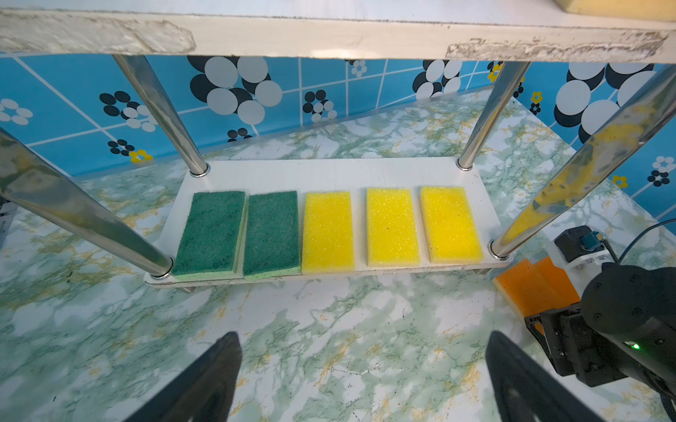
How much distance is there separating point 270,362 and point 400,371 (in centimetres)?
17.2

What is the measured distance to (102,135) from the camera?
51.6 centimetres

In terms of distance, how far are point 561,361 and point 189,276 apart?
0.45 metres

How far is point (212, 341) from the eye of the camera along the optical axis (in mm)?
367

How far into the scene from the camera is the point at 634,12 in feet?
0.35

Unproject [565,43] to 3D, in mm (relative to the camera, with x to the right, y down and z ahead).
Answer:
(113, -77, 110)

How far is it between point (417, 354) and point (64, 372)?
44.5cm

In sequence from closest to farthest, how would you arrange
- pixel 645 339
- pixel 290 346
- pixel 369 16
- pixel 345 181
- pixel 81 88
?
pixel 369 16, pixel 645 339, pixel 290 346, pixel 345 181, pixel 81 88

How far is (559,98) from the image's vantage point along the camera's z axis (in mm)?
592

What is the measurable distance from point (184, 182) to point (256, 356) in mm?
273

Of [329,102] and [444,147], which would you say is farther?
[329,102]

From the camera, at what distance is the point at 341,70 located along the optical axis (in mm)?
560

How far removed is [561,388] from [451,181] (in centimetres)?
39.2

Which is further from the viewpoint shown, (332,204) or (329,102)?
(329,102)

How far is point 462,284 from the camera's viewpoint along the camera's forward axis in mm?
389

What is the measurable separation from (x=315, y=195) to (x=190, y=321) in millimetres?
241

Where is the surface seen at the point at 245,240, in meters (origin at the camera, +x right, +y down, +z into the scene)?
(-0.119, 0.035, 0.349)

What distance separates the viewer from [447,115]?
24.05 inches

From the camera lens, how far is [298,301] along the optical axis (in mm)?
389

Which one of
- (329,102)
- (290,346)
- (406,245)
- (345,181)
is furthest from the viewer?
(329,102)

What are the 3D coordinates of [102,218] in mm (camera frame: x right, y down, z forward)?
(-223, 6, 265)

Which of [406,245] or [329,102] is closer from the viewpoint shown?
[406,245]

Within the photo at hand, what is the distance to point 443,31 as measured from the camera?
0.11 m
